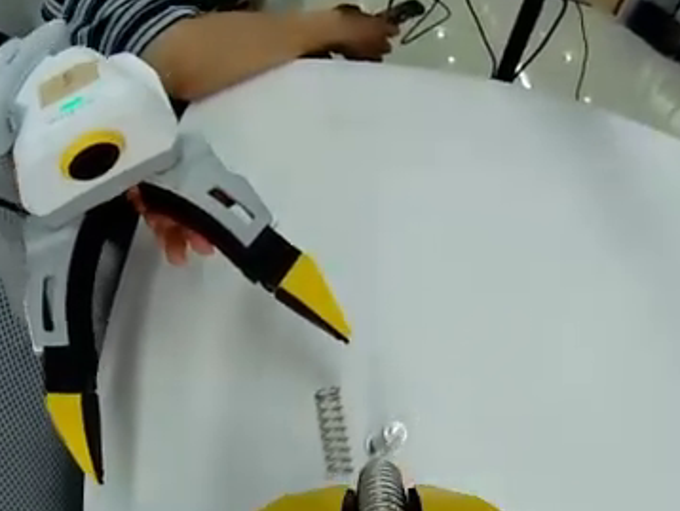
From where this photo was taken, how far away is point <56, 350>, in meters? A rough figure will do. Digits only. 0.15
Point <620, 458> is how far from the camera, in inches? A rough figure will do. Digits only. 8
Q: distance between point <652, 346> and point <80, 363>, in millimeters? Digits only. 400
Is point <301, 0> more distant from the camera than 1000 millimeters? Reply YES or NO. YES
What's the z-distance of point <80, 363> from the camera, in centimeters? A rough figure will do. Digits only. 15
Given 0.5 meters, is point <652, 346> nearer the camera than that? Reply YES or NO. YES
